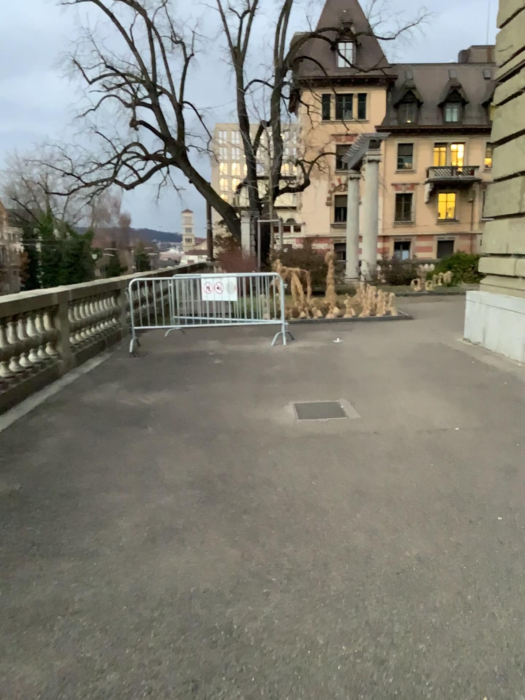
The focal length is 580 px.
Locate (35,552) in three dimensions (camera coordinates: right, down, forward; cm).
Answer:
(-116, 108, 298)

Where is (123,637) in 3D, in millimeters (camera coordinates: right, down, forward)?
(-543, 1157, 2279)

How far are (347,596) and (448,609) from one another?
1.35ft

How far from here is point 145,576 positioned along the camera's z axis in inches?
106

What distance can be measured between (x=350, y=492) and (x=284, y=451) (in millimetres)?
902

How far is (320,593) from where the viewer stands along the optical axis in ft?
8.20

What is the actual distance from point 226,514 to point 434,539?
1.14m

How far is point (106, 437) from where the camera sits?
4.84 metres

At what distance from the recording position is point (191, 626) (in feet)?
7.63

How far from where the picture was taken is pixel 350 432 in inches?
186

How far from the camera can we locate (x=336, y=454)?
424 cm

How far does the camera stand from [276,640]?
2221 millimetres

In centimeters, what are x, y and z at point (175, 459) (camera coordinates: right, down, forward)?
(-64, 86, 428)

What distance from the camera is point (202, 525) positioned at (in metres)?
3.20

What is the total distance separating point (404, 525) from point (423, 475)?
0.72 metres

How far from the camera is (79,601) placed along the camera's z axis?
253 cm
